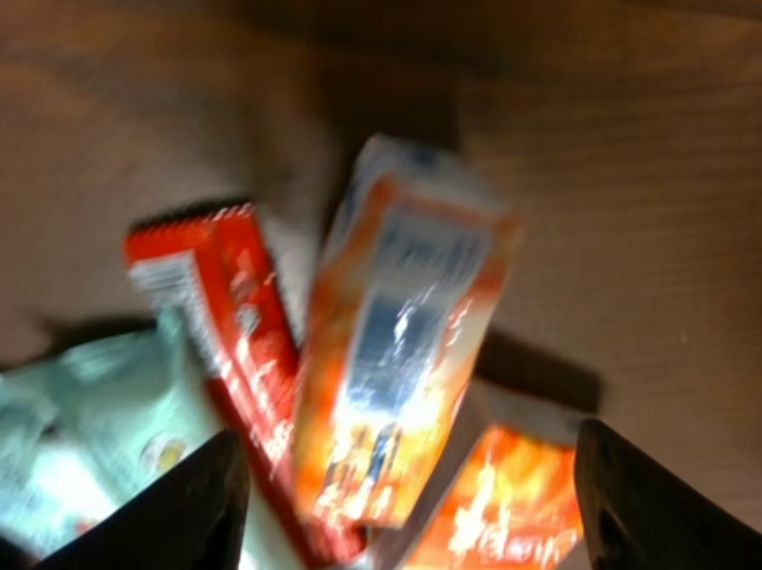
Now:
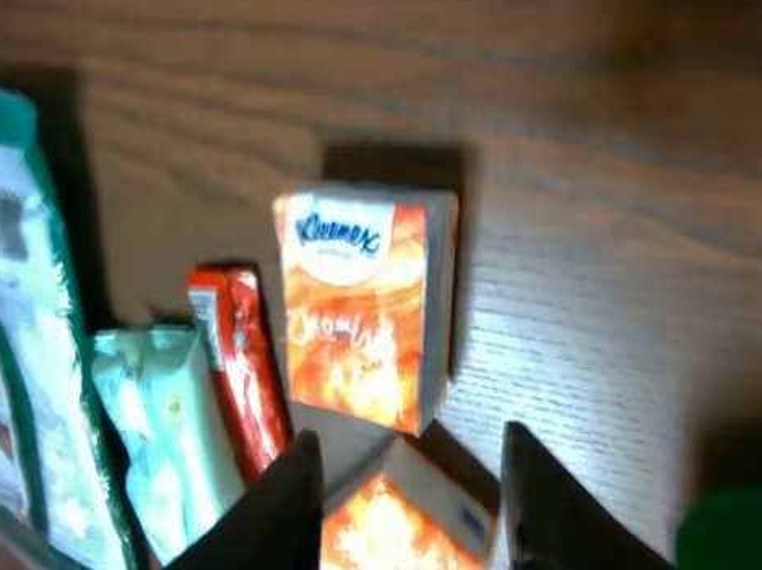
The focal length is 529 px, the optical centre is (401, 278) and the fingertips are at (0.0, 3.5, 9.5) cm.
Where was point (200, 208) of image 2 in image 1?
[130, 131]
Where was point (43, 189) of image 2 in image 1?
out of view
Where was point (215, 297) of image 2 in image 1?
[190, 266]
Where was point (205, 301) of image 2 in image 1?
[171, 276]
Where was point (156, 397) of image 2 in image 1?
[126, 449]
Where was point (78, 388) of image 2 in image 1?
out of view
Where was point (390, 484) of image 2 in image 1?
[504, 431]
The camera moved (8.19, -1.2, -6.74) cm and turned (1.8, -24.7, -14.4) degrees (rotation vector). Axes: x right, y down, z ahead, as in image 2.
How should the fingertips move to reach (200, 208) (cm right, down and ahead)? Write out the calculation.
Same point in image 1: (130, 131)
Lens distortion: small
With the camera's turn undone = (130, 131) rotated by (-1.8, 24.7, 14.4) degrees = (414, 133)
Shift in x = 414 - 200 = 214 px
Pixels from centre = 414 - 401 = 13 px
Depth = (focal length · move right - pixels from centre · move ahead) / shift = (529 · 8.19 - 13 · (-6.74)) / 214 = (4332.51 - (-87.62)) / 214 = 4420.13 / 214 = 20.7 cm
Right of the camera = (x - centre x) · depth / focal length = (200 - 401) · 20.7 / 529 = -7.9 cm
Down from the camera = (y - centre y) · depth / focal length = (208 - 278) · 20.7 / 529 = -2.7 cm
Offset = (right, down, depth) - fingertips = (-7.9, -2.7, 20.7) - (0.0, 3.5, 9.5) = (-7.9, -6.2, 11.2) cm
Between the fingers? no
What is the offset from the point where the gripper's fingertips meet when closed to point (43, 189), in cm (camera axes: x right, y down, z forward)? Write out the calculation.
Same point in image 1: out of view, so can't triangulate
Depth ≈ 20.5 cm
Right of the camera ≈ -14.1 cm
Down from the camera ≈ -3.5 cm
Offset = (right, down, depth) - fingertips = (-14.1, -3.5, 20.5) - (0.0, 3.5, 9.5) = (-14.1, -7.0, 11.0) cm
Between the fingers? no
